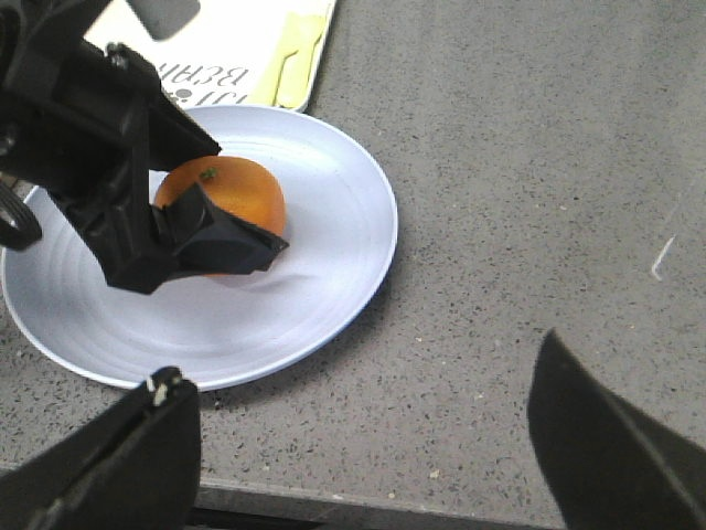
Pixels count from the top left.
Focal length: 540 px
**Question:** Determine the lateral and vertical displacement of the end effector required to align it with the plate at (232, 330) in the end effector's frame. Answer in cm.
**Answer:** 7.1 to the left, then 7.9 down

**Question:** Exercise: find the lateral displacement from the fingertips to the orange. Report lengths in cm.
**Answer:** 6.9 to the left

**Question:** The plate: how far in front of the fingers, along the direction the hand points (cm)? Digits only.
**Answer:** 17.5

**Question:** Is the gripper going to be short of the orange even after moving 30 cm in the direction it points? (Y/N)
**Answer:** N

